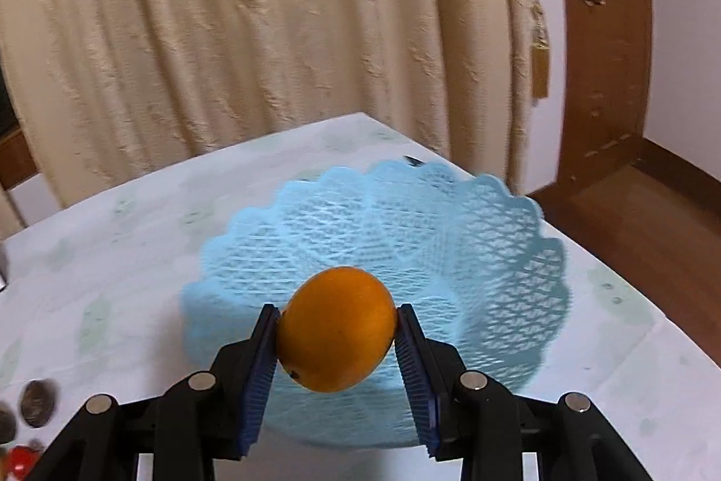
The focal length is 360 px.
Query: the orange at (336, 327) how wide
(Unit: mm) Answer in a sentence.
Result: I'd say 35 millimeters.
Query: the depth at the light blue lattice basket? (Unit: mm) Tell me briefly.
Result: Looks like 239 millimeters.
